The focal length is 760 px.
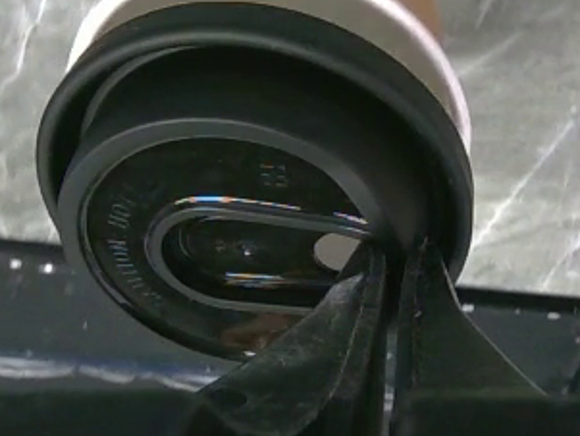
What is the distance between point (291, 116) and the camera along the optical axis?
128 millimetres

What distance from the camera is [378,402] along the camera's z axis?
0.247ft

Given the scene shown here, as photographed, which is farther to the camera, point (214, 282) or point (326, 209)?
point (214, 282)

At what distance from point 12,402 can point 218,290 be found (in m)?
0.123

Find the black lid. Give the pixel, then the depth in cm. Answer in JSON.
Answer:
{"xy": [247, 230], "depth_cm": 14.9}

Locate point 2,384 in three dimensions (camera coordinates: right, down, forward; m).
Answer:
(-0.134, 0.079, 0.395)

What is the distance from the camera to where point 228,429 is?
0.042 m

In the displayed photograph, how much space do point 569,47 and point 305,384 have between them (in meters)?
0.195

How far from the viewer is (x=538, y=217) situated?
28.6 centimetres

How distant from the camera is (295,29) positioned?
13.0 cm

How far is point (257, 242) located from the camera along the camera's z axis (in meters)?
0.151

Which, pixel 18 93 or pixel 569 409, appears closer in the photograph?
pixel 569 409

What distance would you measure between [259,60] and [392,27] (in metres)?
0.028

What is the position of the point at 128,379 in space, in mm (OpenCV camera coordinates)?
(-75, 76, 383)

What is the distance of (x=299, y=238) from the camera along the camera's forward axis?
14.7 centimetres

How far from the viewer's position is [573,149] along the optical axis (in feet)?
0.865

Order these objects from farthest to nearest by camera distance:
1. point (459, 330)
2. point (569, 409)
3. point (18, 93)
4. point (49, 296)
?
point (49, 296) > point (18, 93) > point (459, 330) > point (569, 409)

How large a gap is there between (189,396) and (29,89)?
0.272m
